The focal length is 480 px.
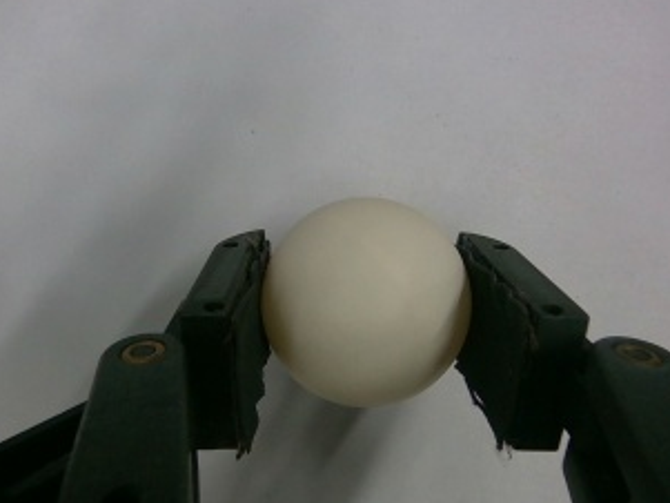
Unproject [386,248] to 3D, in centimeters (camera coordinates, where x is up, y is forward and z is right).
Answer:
(0.0, 7.4, 0.8)

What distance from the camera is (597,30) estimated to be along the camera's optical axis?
0.148 meters

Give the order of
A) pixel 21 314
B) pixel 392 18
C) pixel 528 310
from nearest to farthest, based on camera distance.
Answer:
pixel 528 310 < pixel 21 314 < pixel 392 18

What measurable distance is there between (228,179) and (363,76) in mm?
48

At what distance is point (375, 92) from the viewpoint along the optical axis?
0.450ft

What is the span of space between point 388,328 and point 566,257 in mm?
86

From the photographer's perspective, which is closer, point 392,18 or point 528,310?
point 528,310

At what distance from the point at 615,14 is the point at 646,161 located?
47mm

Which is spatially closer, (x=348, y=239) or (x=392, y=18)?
(x=348, y=239)

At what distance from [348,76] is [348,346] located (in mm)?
91

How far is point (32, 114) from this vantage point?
0.412 feet

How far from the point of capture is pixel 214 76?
133mm

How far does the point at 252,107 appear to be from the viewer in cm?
13.2

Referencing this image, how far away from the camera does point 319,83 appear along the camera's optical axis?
0.136 meters

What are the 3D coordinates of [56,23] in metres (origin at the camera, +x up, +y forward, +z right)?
(0.063, 0.130, -0.077)

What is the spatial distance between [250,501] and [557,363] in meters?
0.085

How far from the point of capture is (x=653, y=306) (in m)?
0.136

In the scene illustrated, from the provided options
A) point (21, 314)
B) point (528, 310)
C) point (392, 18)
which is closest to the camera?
point (528, 310)

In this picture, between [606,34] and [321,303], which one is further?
[606,34]

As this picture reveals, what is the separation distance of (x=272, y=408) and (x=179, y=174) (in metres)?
0.066

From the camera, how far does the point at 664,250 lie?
13.9 cm

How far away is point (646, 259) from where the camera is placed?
13.8 centimetres

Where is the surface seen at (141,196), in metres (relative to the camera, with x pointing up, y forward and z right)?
(0.014, 0.125, -0.051)
